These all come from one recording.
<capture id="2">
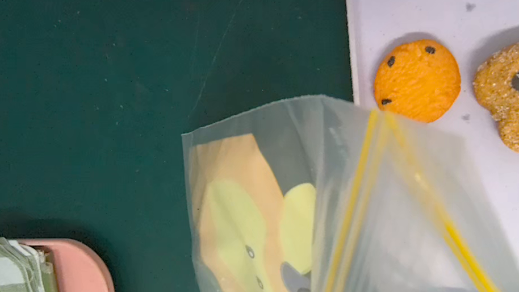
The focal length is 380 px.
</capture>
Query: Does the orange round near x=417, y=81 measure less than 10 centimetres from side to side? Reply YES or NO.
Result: YES.
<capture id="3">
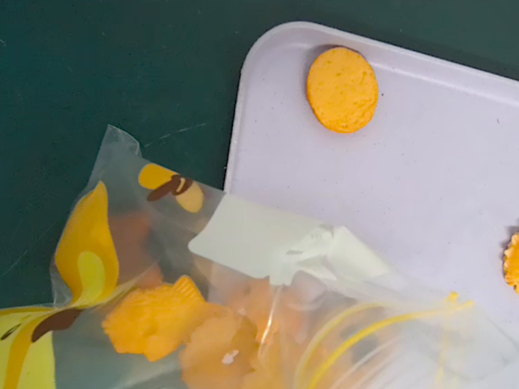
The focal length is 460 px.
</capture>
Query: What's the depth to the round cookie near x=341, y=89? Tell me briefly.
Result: The distance from the camera to the round cookie near x=341, y=89 is 25.2 centimetres.
